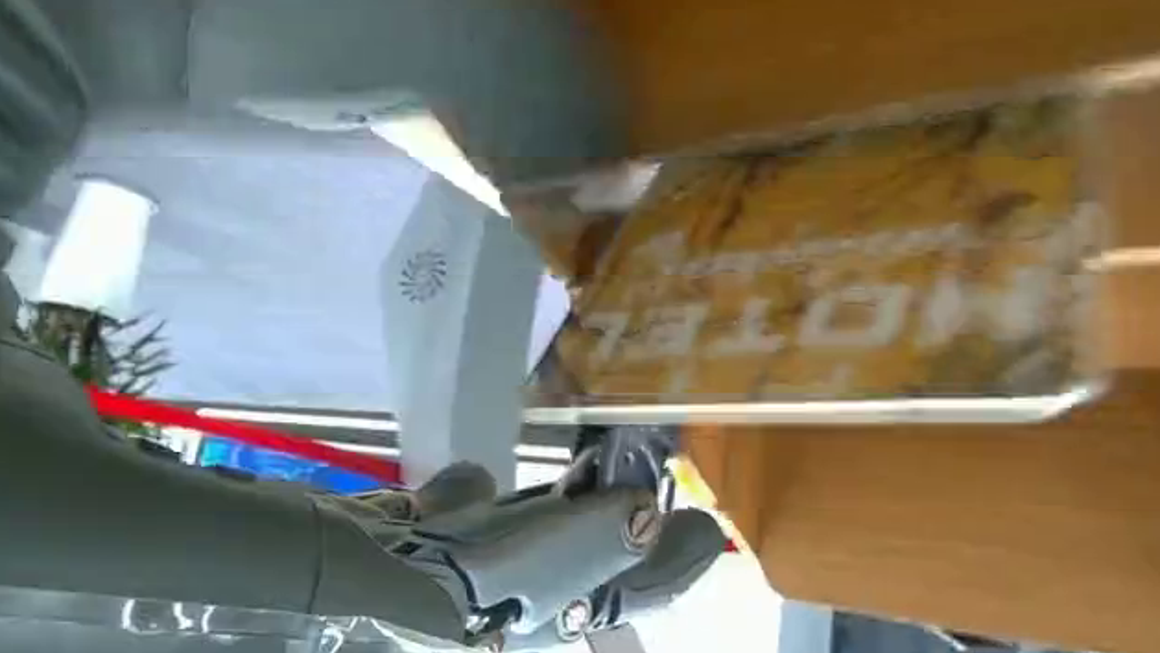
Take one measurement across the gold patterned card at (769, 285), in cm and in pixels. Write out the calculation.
True size ≈ 5.5 cm
Edge pixels: (575, 305), (1092, 254)
Size in pixels = √((1092 - 575)² + (305 - 254)²) = 520 px
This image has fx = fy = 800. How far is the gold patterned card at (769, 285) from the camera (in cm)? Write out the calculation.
Depth = focal length · true size / size in pixels = 800 · 5.5 / 520 = 8.5 cm
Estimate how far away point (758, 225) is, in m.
0.10
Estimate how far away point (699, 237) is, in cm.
9.9
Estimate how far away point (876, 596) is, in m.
0.19
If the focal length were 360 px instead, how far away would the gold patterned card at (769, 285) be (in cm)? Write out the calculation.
Depth = focal length · true size / size in pixels = 360 · 5.5 / 520 = 3.8 cm
